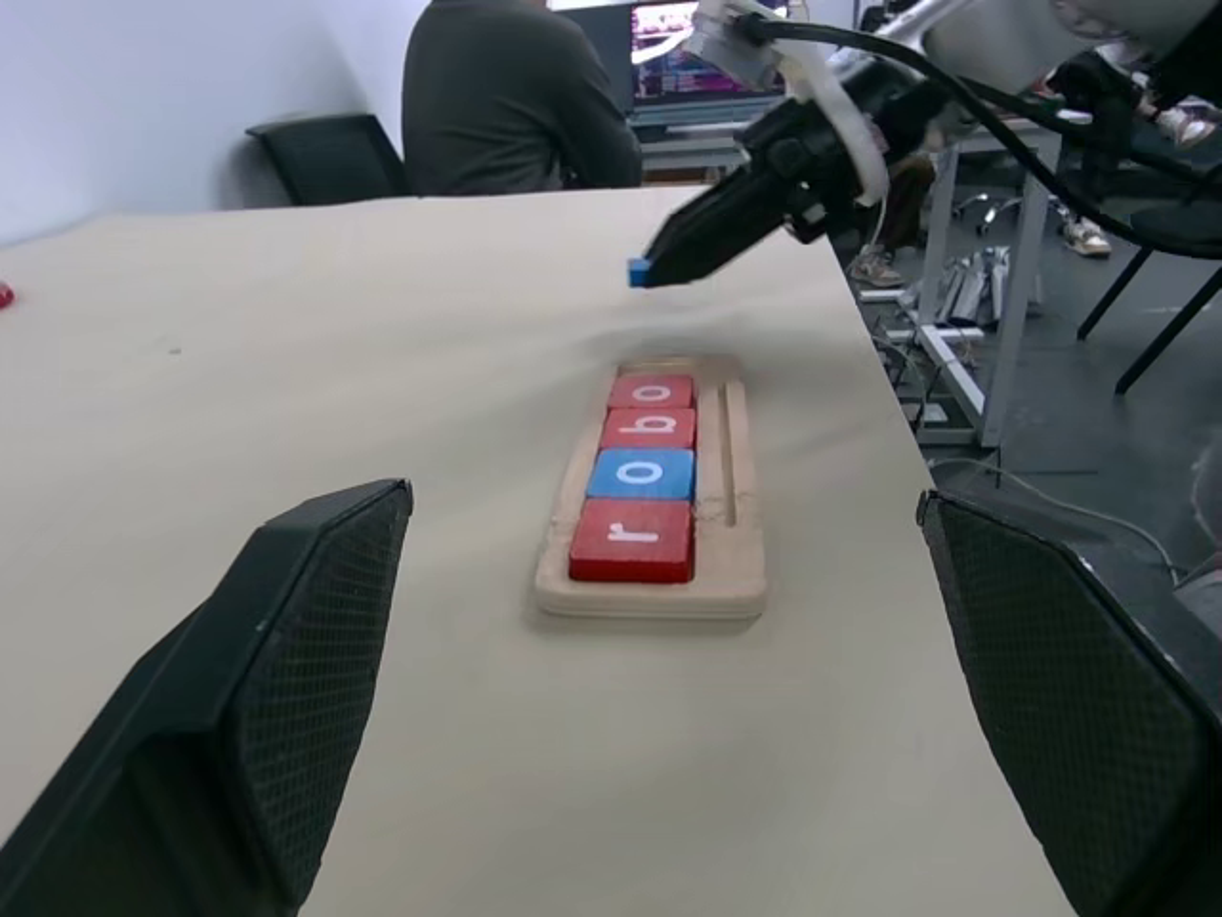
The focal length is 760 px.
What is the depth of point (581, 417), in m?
0.295
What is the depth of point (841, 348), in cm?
32.3
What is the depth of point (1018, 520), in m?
0.080
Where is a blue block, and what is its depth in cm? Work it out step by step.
Position in the image: (625, 472)
Endpoints: (592, 474), (694, 474)
Span in pixels = 694 − 592 = 102 px
Physical span ≈ 3.1 cm
Distance from the camera = focal length × physical span / span in pixels = 760 × 3.1 / 102 = 23.1 cm
